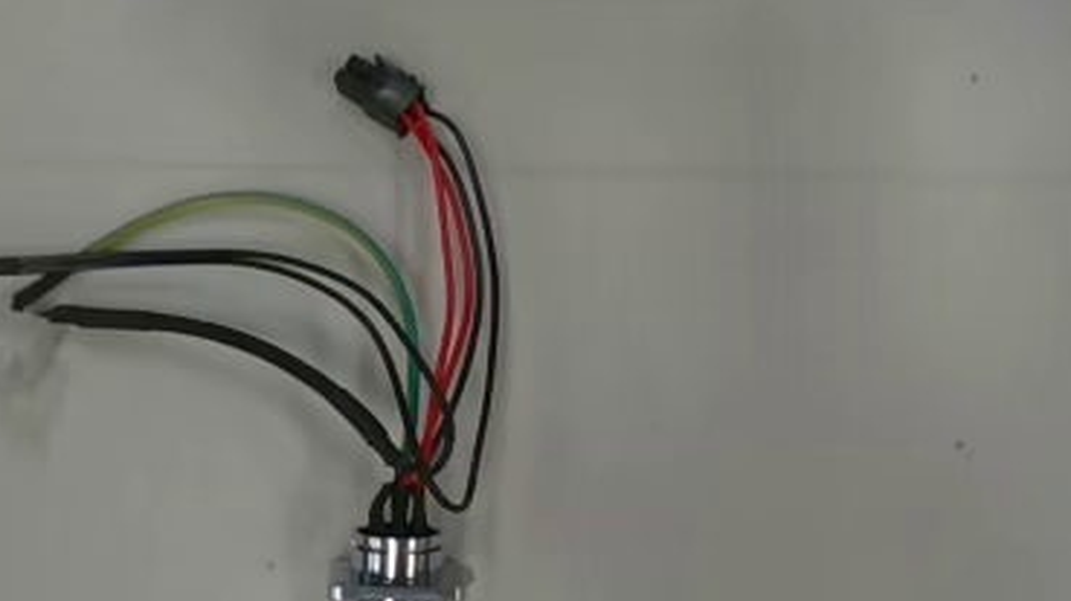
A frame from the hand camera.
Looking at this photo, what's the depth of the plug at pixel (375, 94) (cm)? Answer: Estimated at 33.1 cm.
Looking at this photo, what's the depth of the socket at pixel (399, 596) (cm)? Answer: Estimated at 27.9 cm.
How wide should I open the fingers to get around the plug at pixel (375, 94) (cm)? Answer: It's about 1.7 cm across.
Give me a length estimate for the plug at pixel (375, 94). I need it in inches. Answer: Somewhere around 1.0 in.
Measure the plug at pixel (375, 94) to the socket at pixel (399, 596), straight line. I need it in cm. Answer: About 14.4 cm apart.
